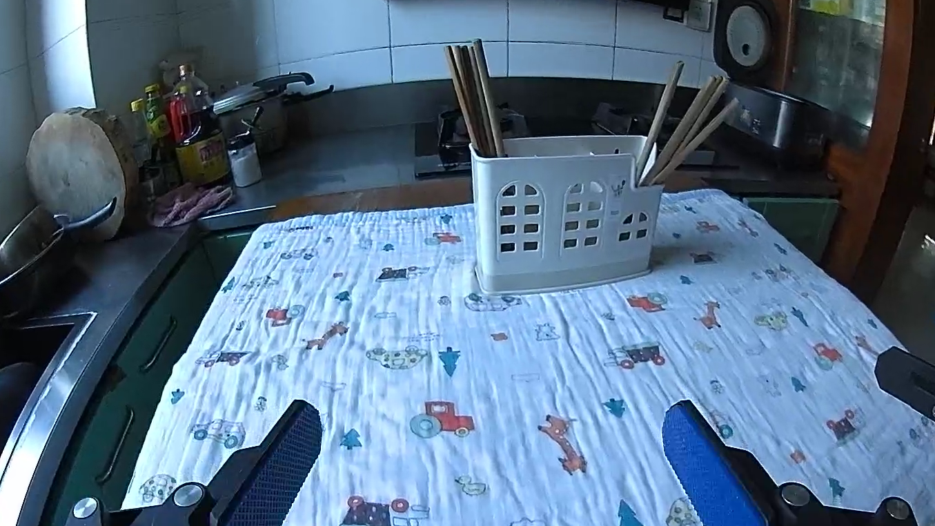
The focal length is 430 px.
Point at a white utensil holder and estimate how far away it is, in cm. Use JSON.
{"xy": [562, 217], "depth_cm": 39.0}
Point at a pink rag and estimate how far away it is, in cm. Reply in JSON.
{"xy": [186, 201], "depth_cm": 64.3}
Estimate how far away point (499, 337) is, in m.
0.373
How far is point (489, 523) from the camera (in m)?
0.230
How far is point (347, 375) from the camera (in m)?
0.334
